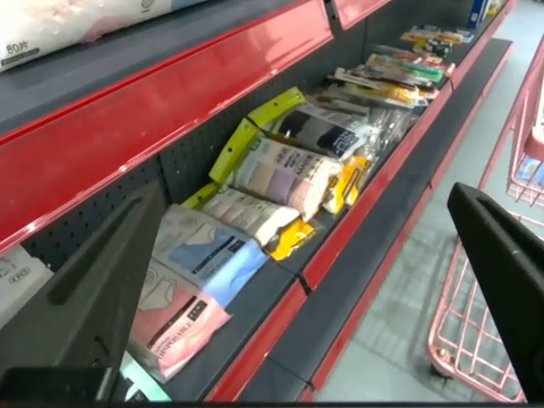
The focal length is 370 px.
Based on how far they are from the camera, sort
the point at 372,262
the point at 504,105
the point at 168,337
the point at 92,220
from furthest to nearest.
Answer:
1. the point at 504,105
2. the point at 372,262
3. the point at 92,220
4. the point at 168,337

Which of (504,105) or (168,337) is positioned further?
(504,105)

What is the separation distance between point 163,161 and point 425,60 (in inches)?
37.09

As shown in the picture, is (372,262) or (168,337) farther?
(372,262)

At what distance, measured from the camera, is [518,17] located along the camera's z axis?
117.35 inches

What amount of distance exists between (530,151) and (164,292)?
561 millimetres

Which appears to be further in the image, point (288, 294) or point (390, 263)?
point (390, 263)

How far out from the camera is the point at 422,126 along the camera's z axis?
960mm

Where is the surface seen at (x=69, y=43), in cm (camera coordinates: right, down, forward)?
(-11.6, -9.2, 21.7)

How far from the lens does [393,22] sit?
1.30 meters

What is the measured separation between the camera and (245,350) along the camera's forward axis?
0.53m

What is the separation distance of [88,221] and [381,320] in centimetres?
85.1

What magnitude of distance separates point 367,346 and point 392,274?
0.877 ft

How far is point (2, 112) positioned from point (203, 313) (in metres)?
0.41

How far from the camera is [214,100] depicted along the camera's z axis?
0.24 meters

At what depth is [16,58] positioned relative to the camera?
0.20m

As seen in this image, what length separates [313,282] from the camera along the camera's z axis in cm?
63.0

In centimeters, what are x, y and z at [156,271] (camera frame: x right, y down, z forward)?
(-17.9, 10.5, 58.2)

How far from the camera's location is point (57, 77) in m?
0.20

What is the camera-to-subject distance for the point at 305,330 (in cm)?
95.0

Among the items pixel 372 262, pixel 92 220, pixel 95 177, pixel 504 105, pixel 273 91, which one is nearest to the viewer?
pixel 95 177

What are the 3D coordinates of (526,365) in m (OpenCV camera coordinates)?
(0.064, 0.041, 0.092)

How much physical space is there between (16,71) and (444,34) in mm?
1457
